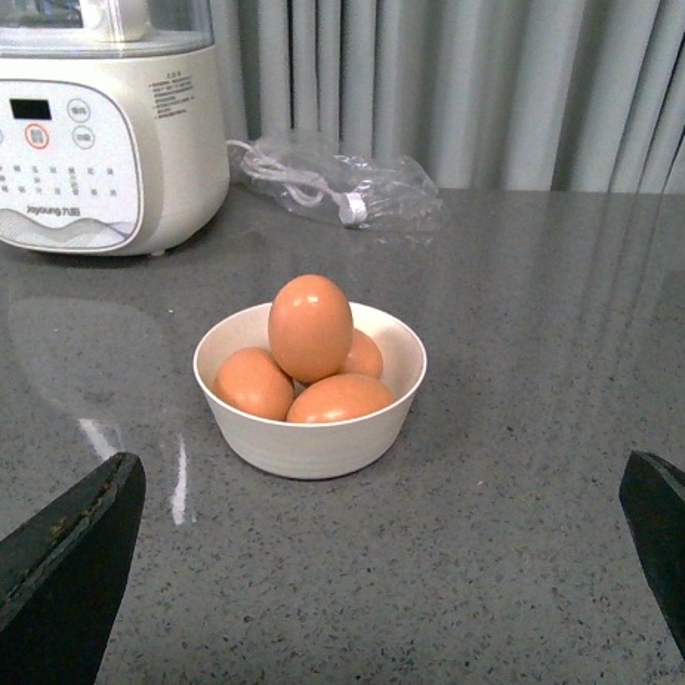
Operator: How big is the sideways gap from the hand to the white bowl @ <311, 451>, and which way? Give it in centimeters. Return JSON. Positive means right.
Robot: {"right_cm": -1.4}
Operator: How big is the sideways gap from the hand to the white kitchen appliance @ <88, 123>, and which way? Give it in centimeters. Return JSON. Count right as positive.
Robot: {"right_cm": -18.0}
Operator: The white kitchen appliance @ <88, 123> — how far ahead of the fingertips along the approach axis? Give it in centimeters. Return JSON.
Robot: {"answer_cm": 36.8}
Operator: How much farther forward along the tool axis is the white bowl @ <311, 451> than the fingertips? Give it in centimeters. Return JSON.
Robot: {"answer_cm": 12.9}
